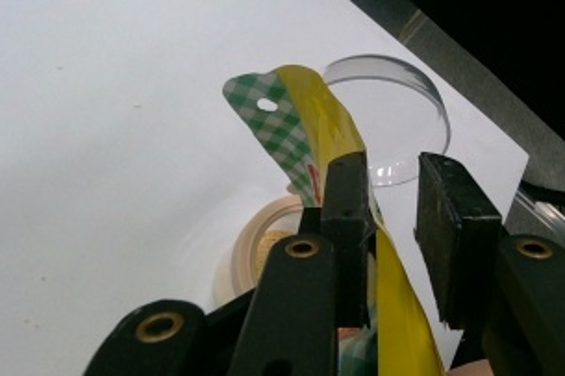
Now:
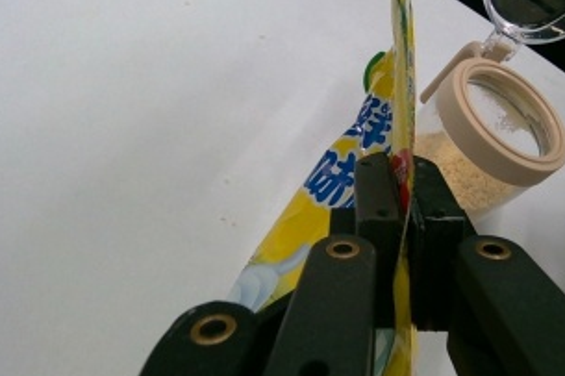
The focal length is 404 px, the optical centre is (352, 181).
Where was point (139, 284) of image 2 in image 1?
out of view
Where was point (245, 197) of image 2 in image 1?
[60, 295]
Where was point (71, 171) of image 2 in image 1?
out of view
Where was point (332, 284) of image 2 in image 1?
on the gripper
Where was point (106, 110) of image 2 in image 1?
out of view
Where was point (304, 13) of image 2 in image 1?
[199, 74]
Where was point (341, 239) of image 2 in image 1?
on the gripper
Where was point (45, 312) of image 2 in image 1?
out of view
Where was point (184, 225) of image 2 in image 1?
out of view
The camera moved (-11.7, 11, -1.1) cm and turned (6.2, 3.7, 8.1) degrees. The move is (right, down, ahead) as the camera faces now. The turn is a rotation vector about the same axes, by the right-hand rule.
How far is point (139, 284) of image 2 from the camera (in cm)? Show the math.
Same point in image 1: out of view, so can't triangulate
Estimated depth ≈ 18.5 cm
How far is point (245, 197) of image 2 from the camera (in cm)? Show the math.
Same point in image 1: (60, 295)
Lens distortion: small
Corrected for the turn = (60, 295) rotated by (-6.2, -3.7, -8.1) degrees = (28, 398)
Disparity in x = 28 - 245 = -217 px
Pixels from centre = 28 - 352 = -324 px
Depth = (focal length · move right - pixels from centre · move ahead) / disparity = (404 · (-11.7) - (-324) · (-1.1)) / (-217) = (-4726.8 - 356.4) / (-217) = -5083.2 / (-217) = 23.4 cm
